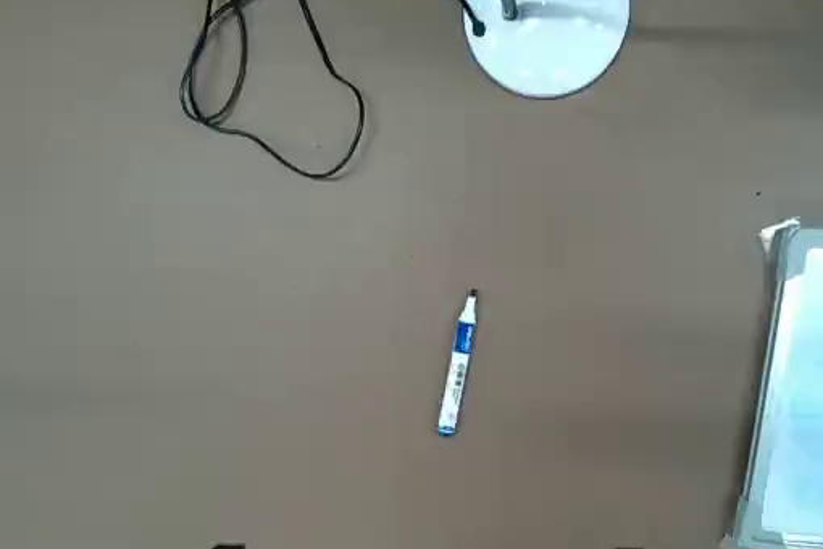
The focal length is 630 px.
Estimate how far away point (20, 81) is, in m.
0.559
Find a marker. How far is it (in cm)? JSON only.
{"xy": [459, 364], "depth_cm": 56.8}
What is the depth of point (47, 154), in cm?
56.7
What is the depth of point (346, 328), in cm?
57.8
